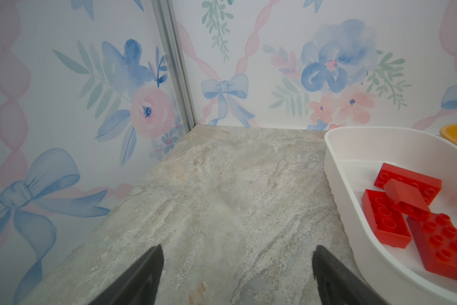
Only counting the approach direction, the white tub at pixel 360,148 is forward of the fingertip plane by 22 cm.
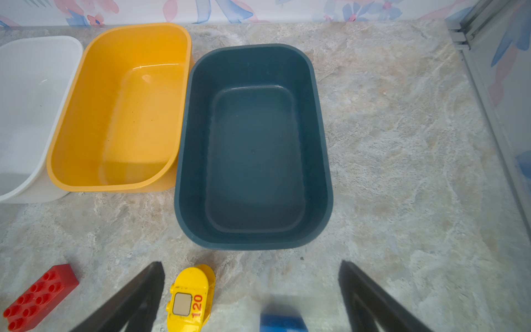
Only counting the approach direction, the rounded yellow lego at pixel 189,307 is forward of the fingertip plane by 5 cm.
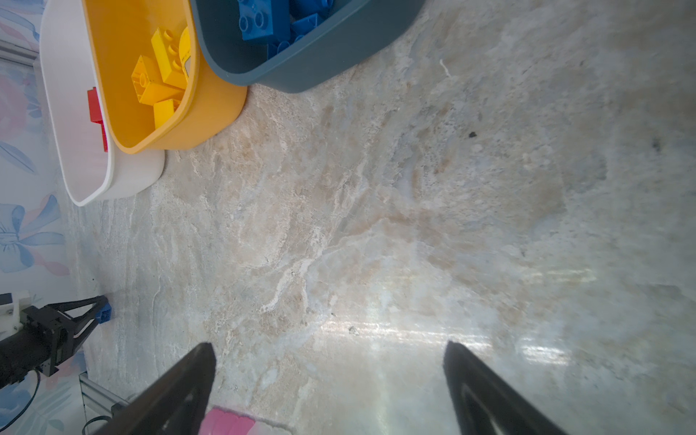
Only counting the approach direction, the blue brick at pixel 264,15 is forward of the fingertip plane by 14 cm.
